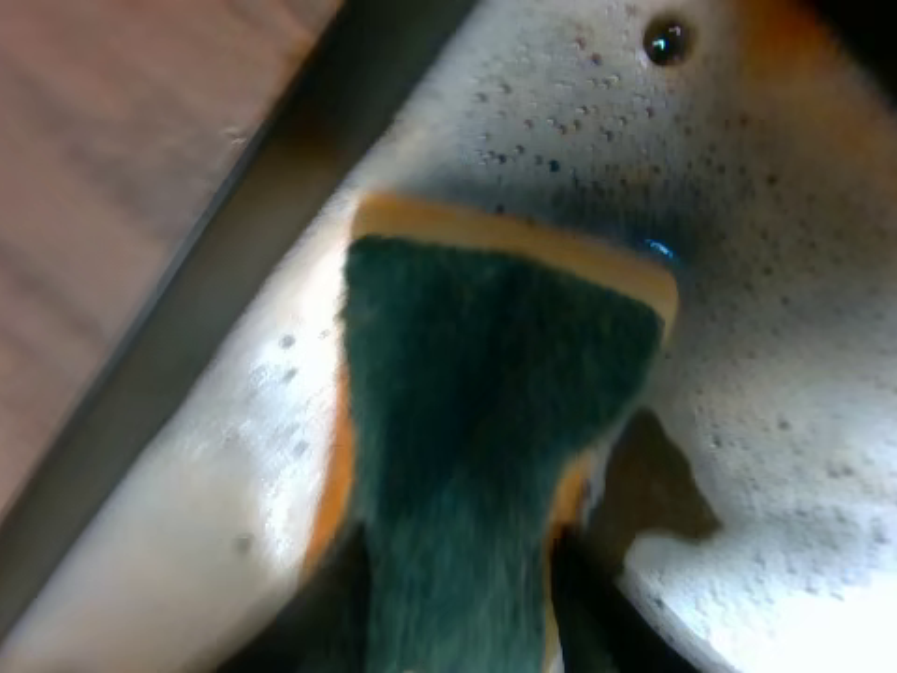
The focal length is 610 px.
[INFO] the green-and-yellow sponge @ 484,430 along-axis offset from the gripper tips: 0.009 meters.
